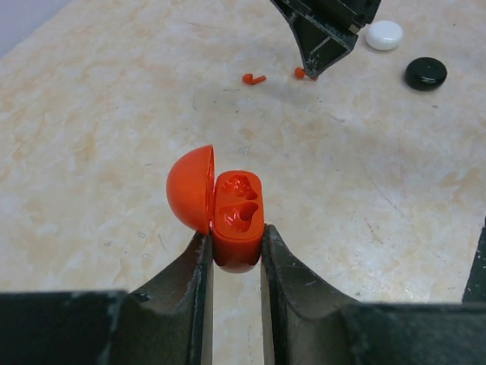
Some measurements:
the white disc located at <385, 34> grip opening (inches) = 1.9
